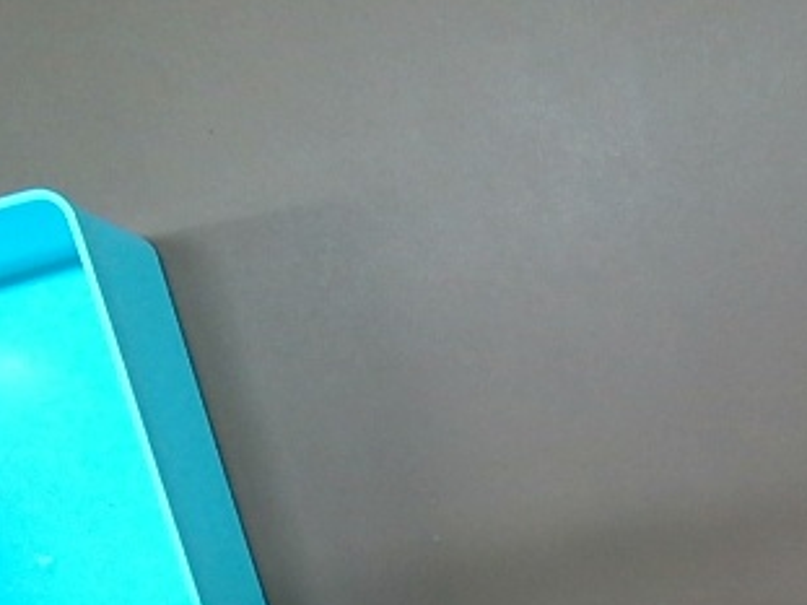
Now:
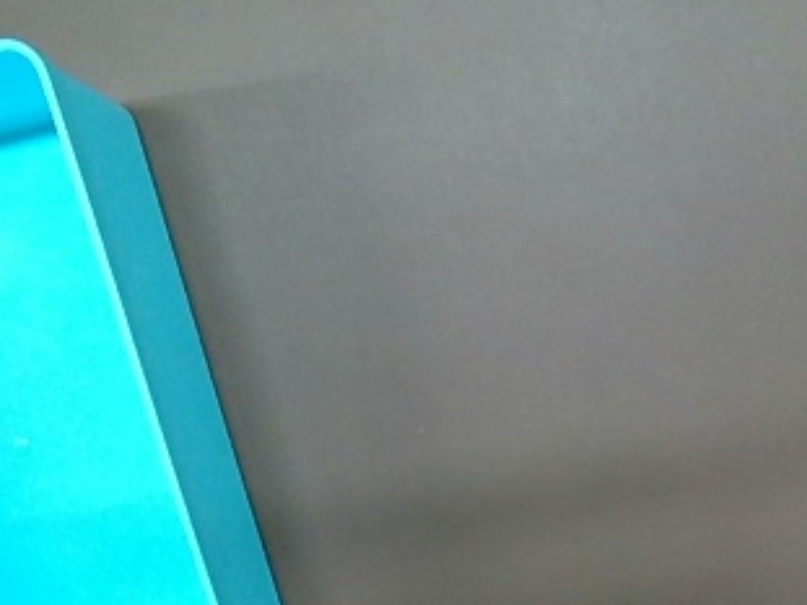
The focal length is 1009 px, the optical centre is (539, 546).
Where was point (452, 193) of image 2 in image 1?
[462, 309]
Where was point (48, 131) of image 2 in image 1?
[73, 265]
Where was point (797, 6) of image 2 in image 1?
[787, 124]
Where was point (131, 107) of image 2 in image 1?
[153, 241]
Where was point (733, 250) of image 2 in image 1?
[735, 354]
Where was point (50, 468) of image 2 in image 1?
[74, 584]
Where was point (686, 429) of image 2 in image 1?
[697, 528]
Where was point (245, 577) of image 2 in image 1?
out of view
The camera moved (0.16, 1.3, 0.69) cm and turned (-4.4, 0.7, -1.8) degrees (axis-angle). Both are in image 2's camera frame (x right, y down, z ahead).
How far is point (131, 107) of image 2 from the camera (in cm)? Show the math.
In image 1: (153, 241)
Lens distortion: small
Corrected for the turn = (153, 241) rotated by (4.4, -0.7, 1.8) degrees = (139, 140)
Parallax in y = 140 - 107 = 33 px
Pixels from centre = 140 - 546 = -406 px
Depth = (focal length * move down - pixels from centre * move ahead) / parallax = (1009 * 1.3 - (-406) * 0.69) / 33 = (1311.7 - (-280.14)) / 33 = 1591.84 / 33 = 48.2 cm
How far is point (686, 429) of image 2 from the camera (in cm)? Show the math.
In image 1: (697, 528)
Lens distortion: small
Corrected for the turn = (697, 528) rotated by (4.4, -0.7, 1.8) degrees = (687, 455)
Parallax in y = 455 - 429 = 26 px
Pixels from centre = 455 - 546 = -91 px
Depth = (focal length * move down - pixels from centre * move ahead) / parallax = (1009 * 1.3 - (-91) * 0.69) / 26 = (1311.7 - (-62.79)) / 26 = 1374.49 / 26 = 52.9 cm
